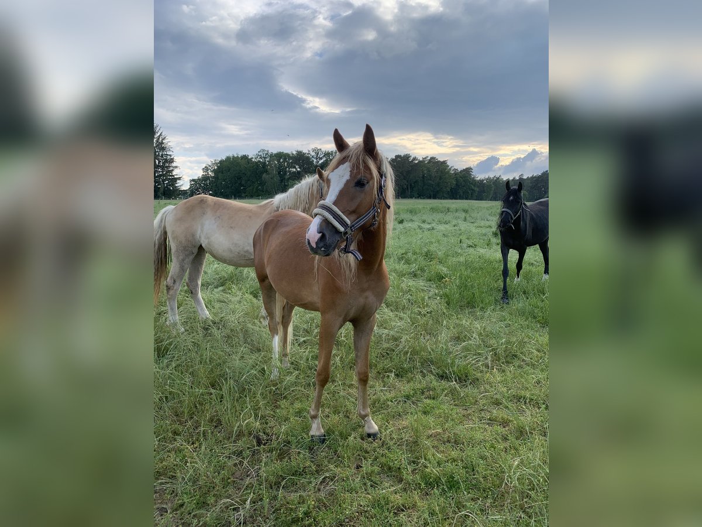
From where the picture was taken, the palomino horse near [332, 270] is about 251cm away.
